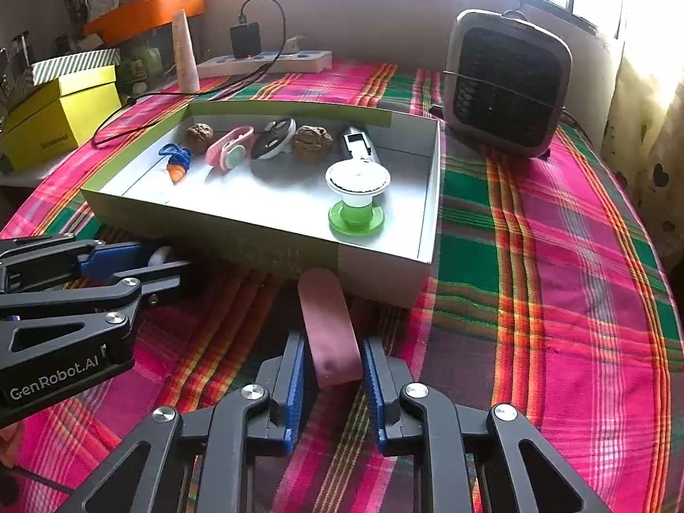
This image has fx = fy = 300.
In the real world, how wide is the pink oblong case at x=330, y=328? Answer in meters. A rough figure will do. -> about 0.02 meters
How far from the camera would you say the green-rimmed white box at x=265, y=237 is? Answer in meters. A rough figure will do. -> about 0.13 meters
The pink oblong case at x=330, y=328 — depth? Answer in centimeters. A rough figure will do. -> about 11 centimeters
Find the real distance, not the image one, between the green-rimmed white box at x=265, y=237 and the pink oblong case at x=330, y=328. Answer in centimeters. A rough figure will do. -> about 5 centimeters
